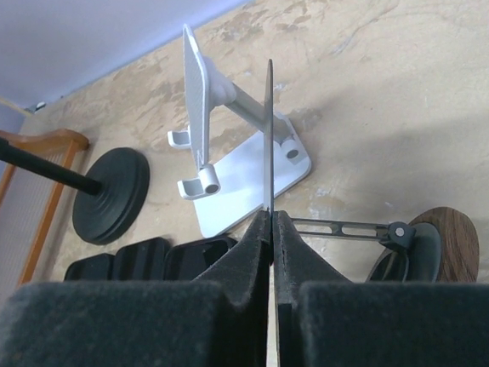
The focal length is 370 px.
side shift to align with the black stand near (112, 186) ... 170 mm left
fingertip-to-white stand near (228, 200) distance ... 162 mm
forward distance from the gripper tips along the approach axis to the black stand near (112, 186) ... 154 mm
